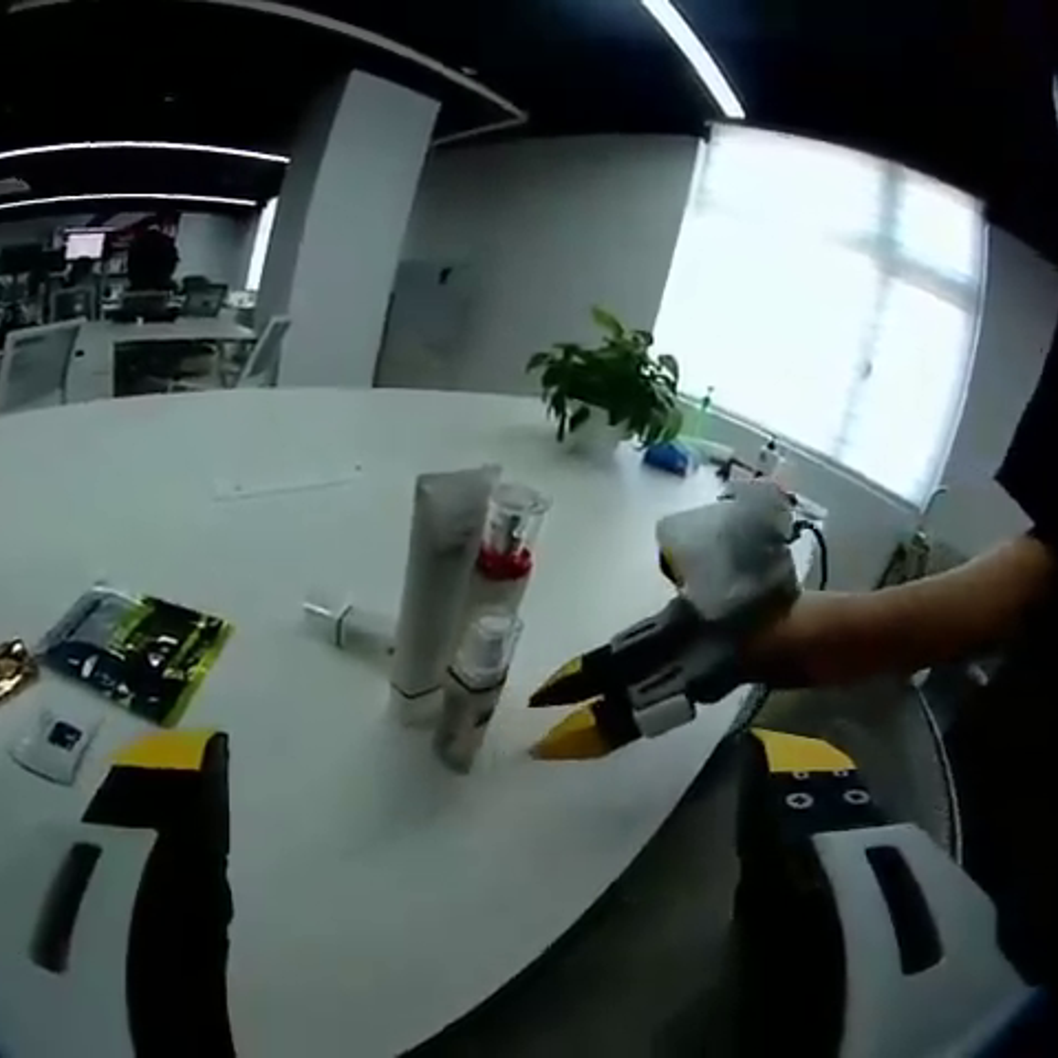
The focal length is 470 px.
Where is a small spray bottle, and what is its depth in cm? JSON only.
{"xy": [481, 662], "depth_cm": 24.6}
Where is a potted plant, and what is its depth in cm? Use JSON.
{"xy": [618, 380], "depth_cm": 101.7}
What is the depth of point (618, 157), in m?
2.262
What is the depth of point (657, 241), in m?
2.263
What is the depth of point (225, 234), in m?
4.977
